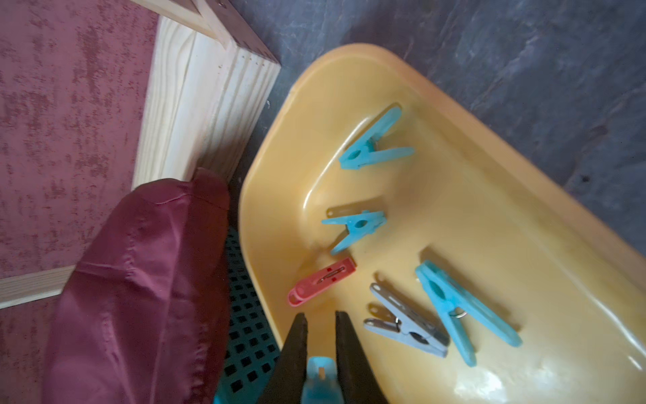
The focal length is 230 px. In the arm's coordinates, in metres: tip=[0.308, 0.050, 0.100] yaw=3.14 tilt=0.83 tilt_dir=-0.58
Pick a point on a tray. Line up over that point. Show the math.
Tray: at (524, 227)
Going straight down, the gripper lands at: (405, 271)
Offset right in the picture ≈ 0.061 m
Offset up in the picture ≈ 0.035 m
Picture right, in the arm's axes = (cos(yaw), sin(yaw)) = (cos(3.14), sin(3.14)) = (-1.000, 0.002)
Picture up, in the arm's axes = (-sin(yaw), cos(yaw)) = (-0.002, -1.000)
Move = offset right × picture right + offset up × picture up = 0.061 × (-1.000, 0.002) + 0.035 × (-0.002, -1.000) = (-0.061, -0.035) m
Goal = tip + move = (0.308, 0.050) + (-0.061, -0.035) = (0.247, 0.015) m
Distance to move = √((-0.061)² + (-0.035)²) = 0.070 m
Lined up before moving (within 0.02 m)? 0.070 ≥ 0.02, so no
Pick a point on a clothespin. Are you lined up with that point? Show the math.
Clothespin: at (320, 379)
Going straight down, the gripper lands at: (405, 271)
Offset right in the picture ≈ 0.018 m (as if seen from straight overhead; perspective puts the point's pixel left of the landing spot)
Offset up in the picture ≈ -0.001 m
Picture right, in the arm's axes = (cos(yaw), sin(yaw)) = (cos(3.14), sin(3.14)) = (-1.000, 0.002)
Picture up, in the arm's axes = (-sin(yaw), cos(yaw)) = (-0.002, -1.000)
Move = offset right × picture right + offset up × picture up = 0.018 × (-1.000, 0.002) + (-0.001) × (-0.002, -1.000) = (-0.018, 0.001) m
Goal = tip + move = (0.308, 0.050) + (-0.018, 0.001) = (0.290, 0.051) m
Distance to move = √((-0.018)² + 0.001²) = 0.018 m
Lined up (within 0.02 m)? 0.018 < 0.02, so yes
